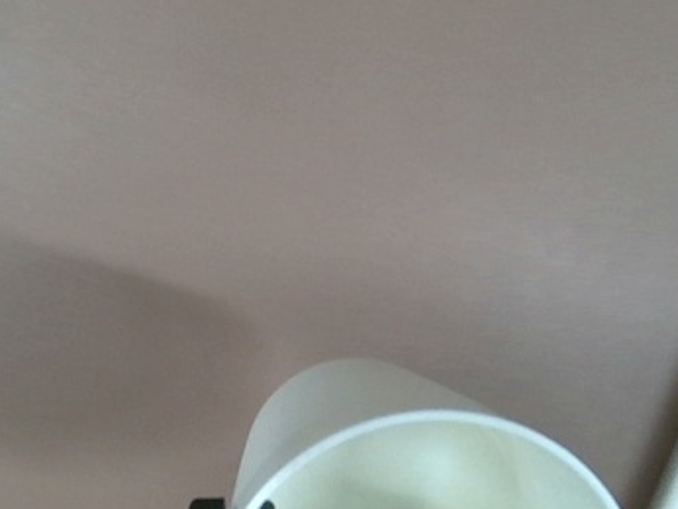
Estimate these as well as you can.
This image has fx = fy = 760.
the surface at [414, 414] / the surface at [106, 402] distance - 0.167 m.
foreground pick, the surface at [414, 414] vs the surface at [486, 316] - The surface at [414, 414].
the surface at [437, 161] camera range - 0.293 m.
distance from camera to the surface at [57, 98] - 0.263 m.
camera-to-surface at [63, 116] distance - 0.264 m.
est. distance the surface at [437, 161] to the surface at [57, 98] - 0.141 m.
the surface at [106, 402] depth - 0.274 m.
